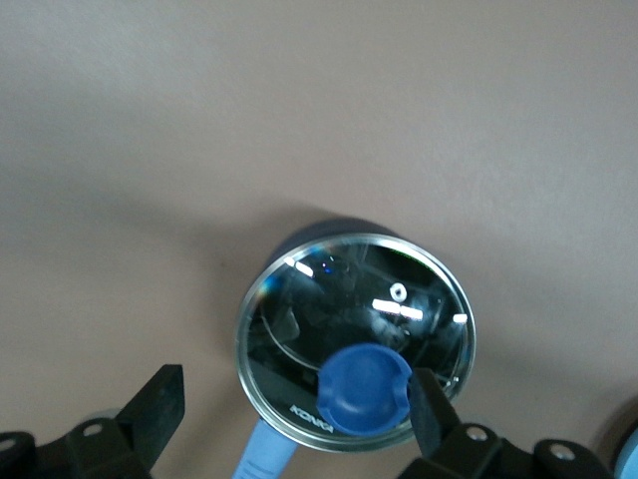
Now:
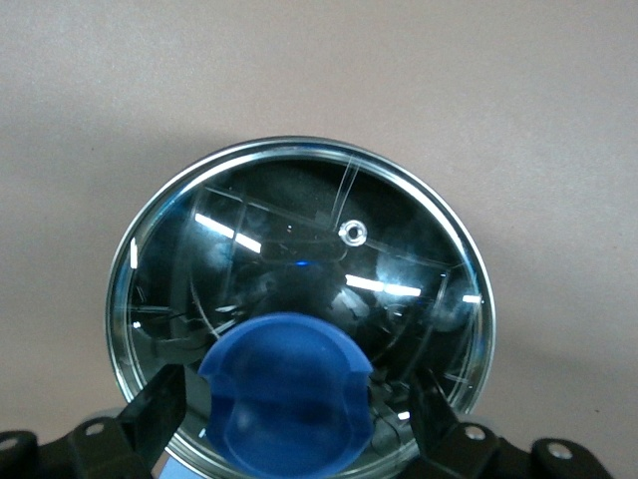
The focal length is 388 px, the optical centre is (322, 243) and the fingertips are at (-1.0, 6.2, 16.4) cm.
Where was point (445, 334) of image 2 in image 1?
[439, 346]
